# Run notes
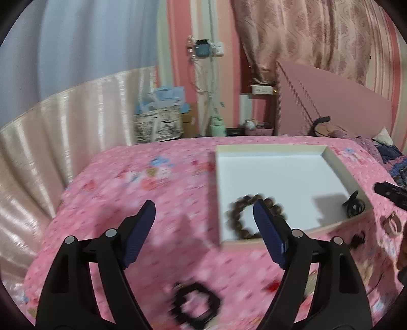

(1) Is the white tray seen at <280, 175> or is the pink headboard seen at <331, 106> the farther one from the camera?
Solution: The pink headboard
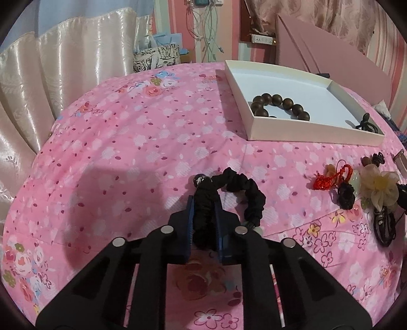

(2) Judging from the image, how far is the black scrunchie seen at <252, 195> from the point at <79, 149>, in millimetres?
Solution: Approximately 204 millimetres
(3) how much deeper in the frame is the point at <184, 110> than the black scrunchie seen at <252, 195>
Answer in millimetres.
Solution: Approximately 96 millimetres
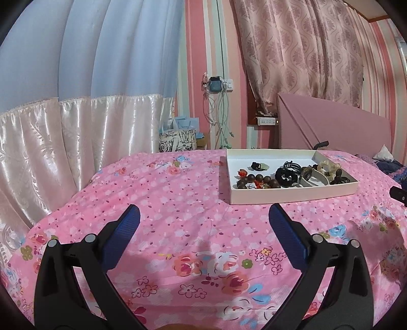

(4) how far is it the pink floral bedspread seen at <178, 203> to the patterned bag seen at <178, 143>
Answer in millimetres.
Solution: Approximately 557 millimetres
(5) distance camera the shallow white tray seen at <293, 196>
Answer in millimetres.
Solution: Approximately 258 millimetres
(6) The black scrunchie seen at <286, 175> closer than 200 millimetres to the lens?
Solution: Nope
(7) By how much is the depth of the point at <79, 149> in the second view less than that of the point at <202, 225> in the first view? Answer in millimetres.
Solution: 81 millimetres
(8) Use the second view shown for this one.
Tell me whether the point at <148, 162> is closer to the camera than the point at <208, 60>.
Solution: Yep
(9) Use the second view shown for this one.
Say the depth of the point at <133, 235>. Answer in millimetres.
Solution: Approximately 106 millimetres
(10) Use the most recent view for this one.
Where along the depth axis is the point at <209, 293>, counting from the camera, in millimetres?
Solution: Approximately 120 millimetres
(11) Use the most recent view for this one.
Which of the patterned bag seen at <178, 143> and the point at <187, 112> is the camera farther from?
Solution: The point at <187, 112>
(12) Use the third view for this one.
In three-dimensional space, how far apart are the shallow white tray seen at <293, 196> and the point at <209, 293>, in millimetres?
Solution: Approximately 224 millimetres
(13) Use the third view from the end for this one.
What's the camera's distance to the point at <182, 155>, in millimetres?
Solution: Approximately 388 millimetres
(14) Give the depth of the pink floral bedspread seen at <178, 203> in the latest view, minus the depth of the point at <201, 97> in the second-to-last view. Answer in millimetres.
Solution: 45 millimetres
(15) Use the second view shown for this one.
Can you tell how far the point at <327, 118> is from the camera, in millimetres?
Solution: Approximately 213 millimetres
